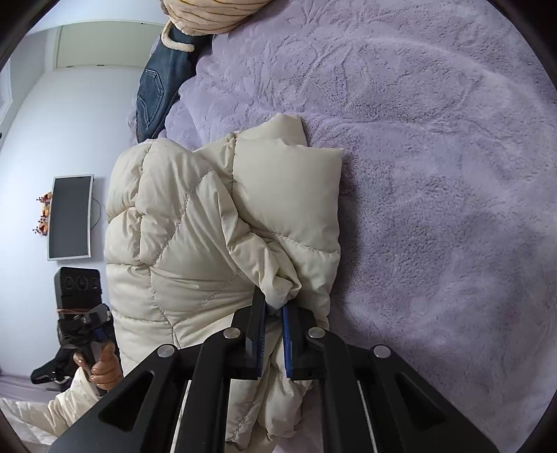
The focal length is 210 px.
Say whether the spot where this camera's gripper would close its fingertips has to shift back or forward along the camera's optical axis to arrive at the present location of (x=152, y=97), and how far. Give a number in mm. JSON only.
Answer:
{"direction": "forward", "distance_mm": 208}

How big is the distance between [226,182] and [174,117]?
319 millimetres

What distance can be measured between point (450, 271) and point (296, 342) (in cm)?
7.6

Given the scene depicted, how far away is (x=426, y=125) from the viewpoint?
0.241ft

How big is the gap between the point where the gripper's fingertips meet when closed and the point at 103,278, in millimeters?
2017

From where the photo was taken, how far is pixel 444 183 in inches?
2.79

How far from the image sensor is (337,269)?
0.110 meters

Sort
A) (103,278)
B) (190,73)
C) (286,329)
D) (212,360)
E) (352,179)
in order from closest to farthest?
(212,360), (286,329), (352,179), (190,73), (103,278)

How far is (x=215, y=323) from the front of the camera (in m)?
0.120

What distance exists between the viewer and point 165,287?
0.119 metres

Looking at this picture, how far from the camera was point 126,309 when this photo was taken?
13.0cm

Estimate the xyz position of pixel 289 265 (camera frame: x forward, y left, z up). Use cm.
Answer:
(11.2, -0.8, -1.4)

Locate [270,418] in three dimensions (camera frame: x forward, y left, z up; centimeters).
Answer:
(9.9, 0.2, -11.3)

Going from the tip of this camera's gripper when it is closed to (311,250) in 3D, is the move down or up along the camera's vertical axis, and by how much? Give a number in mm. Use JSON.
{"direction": "up", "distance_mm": 30}

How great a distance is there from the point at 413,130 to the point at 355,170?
0.040 m

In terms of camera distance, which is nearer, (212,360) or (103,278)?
(212,360)

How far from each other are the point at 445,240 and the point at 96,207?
7.183 feet

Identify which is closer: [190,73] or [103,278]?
[190,73]

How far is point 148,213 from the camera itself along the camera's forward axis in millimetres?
115

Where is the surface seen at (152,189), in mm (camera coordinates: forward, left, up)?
(113, 73, 29)

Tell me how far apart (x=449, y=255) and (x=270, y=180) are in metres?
0.097

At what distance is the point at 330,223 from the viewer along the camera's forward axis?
0.105 m

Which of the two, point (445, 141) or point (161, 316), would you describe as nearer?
point (445, 141)

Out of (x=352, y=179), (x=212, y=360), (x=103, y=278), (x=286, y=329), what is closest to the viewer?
(x=212, y=360)

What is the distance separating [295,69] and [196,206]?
0.125 m

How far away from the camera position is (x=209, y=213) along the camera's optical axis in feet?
0.374

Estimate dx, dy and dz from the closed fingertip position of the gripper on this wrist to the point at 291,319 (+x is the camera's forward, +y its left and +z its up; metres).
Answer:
(-0.036, -0.007, -0.001)
